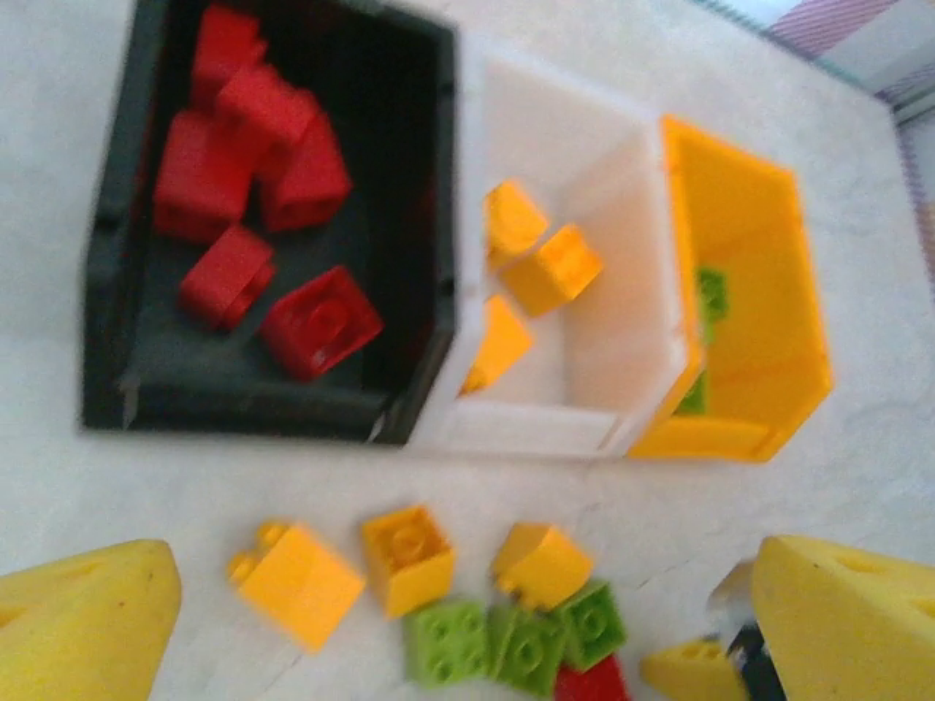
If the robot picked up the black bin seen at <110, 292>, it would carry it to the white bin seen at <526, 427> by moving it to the right in the frame.
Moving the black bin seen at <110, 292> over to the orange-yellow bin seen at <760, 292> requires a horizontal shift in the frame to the right.
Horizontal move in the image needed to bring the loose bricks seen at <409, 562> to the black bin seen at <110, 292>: left.
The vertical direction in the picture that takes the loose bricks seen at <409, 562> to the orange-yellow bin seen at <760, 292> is up.
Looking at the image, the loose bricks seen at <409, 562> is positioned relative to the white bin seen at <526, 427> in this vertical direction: down.
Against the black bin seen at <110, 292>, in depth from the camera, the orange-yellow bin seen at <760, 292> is farther.
